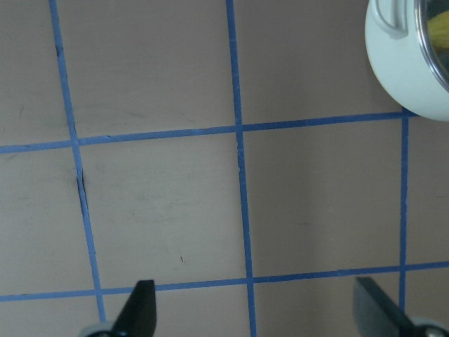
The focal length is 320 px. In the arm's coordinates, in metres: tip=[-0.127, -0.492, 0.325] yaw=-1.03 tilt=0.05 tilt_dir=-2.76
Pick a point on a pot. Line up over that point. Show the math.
Pot: pixel (410, 70)
Spot straight below the gripper: (236, 173)
Error right in the image: about 0.191 m
Error up in the image: about 0.131 m
Image right, in the arm's axes = (cos(yaw), sin(yaw)) = (cos(-1.03), sin(-1.03)) = (0.515, -0.857)
Image up, in the arm's axes = (-sin(yaw), cos(yaw)) = (0.857, 0.515)
Move = error right * image right + error up * image up = 0.191 * (0.515, -0.857) + 0.131 * (0.857, 0.515) = (0.211, -0.096) m
Goal = tip + move = (-0.127, -0.492) + (0.211, -0.096) = (0.084, -0.588) m
Length of the move = sqrt(0.211^2 + (-0.096)^2) = 0.232 m
Lined up before moving (within 0.02 m)? 0.232 >= 0.02, so no
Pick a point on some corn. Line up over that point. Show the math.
Corn: pixel (438, 24)
Spot straight below the gripper: (236, 173)
Error right in the image: about 0.236 m
Error up in the image: about 0.186 m
Image right, in the arm's axes = (cos(yaw), sin(yaw)) = (cos(-1.03), sin(-1.03)) = (0.515, -0.857)
Image up, in the arm's axes = (-sin(yaw), cos(yaw)) = (0.857, 0.515)
Move = error right * image right + error up * image up = 0.236 * (0.515, -0.857) + 0.186 * (0.857, 0.515) = (0.281, -0.106) m
Goal = tip + move = (-0.127, -0.492) + (0.281, -0.106) = (0.154, -0.598) m
Length of the move = sqrt(0.281^2 + (-0.106)^2) = 0.300 m
Lined up before moving (within 0.02 m)? 0.300 >= 0.02, so no
